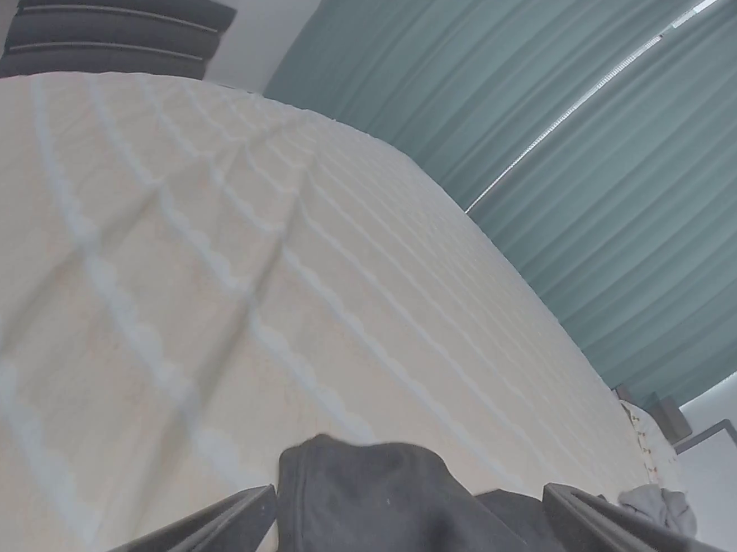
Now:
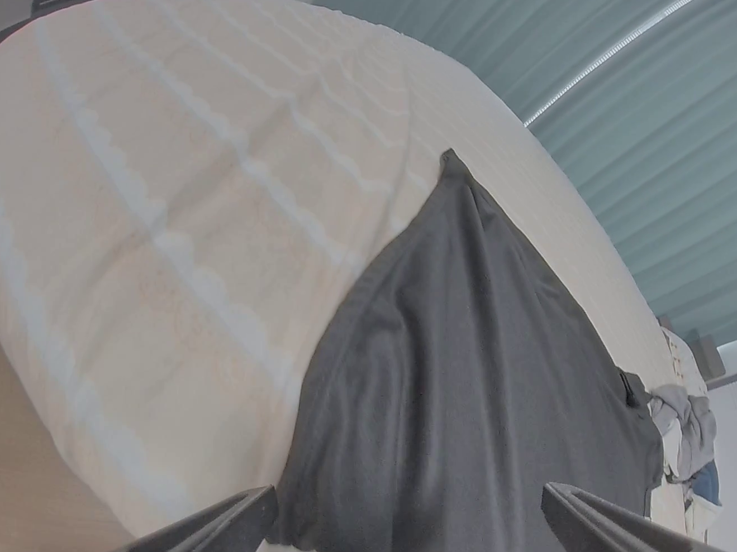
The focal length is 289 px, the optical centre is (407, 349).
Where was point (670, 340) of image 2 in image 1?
[631, 414]
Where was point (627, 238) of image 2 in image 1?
[577, 313]
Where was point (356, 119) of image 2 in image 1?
[191, 250]
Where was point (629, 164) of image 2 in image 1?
[573, 239]
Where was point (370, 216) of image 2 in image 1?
[149, 448]
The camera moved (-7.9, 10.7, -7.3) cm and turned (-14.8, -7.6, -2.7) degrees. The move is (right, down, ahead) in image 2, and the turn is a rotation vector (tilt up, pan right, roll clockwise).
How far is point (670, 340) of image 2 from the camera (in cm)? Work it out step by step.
Match in image 1: (631, 414)
Lens distortion: too large to triangulate
Depth ≈ 108.2 cm
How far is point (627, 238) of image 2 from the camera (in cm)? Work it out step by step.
Match in image 1: (577, 313)
Lens distortion: too large to triangulate
Depth ≈ 124.2 cm
